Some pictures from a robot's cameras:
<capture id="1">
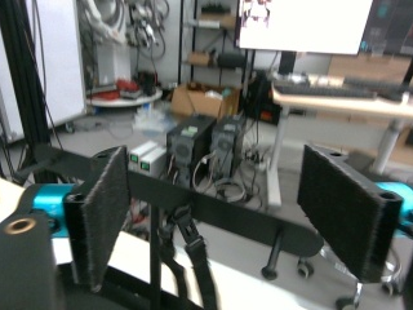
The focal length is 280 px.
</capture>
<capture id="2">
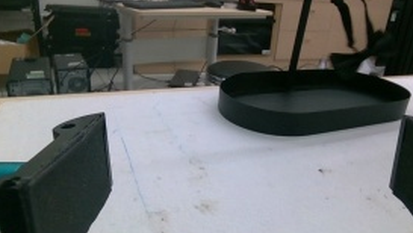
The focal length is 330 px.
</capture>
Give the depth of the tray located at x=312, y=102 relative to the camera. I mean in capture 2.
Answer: Approximately 0.49m
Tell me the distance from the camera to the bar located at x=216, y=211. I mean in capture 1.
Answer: Approximately 0.20m
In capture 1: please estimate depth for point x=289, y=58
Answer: Approximately 1.57m
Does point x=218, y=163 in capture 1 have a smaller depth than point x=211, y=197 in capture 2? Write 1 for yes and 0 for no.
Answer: 0
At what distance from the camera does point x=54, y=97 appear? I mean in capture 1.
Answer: Approximately 2.04m
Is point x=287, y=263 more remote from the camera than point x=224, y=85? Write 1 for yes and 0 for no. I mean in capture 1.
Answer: 0
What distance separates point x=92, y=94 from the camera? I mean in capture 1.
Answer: Approximately 2.61m
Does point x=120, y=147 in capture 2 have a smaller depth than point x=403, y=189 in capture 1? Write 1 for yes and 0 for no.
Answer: 0
